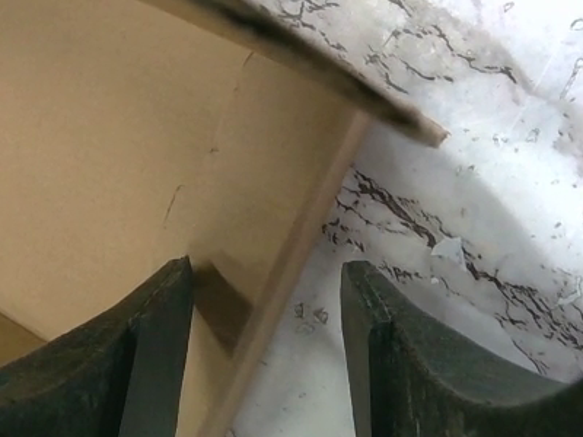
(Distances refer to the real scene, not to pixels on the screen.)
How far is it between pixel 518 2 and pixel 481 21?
1.0 centimetres

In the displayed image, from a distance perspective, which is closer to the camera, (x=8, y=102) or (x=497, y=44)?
(x=497, y=44)

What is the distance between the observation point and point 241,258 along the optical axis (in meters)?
0.155

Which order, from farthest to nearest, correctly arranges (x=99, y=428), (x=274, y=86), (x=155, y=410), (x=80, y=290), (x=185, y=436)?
(x=80, y=290), (x=185, y=436), (x=274, y=86), (x=155, y=410), (x=99, y=428)

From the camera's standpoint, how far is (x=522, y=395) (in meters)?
0.041

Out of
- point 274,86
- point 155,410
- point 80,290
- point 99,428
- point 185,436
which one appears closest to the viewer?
point 99,428

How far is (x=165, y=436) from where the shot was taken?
0.373 feet

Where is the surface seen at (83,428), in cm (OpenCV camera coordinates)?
(-2.5, 2.5, 6.9)

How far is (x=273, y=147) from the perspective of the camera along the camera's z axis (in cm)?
14.8

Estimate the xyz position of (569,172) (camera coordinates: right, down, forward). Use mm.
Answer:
(75, -12, 154)

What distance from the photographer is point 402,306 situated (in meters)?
0.107

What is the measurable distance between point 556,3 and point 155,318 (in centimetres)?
13.0

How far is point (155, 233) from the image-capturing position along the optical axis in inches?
7.66

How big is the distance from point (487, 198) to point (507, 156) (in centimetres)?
1.3

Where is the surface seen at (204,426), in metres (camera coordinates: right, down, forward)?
(-0.025, 0.059, 0.165)

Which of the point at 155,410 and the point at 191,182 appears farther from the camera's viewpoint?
the point at 191,182

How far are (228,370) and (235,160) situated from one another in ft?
0.189

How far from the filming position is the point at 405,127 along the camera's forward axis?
0.168 meters

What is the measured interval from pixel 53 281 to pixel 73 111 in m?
0.063

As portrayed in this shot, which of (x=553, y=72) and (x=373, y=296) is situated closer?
(x=373, y=296)

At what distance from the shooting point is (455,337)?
0.305 ft

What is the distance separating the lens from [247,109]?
151 millimetres

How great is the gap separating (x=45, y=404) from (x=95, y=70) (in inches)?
6.23
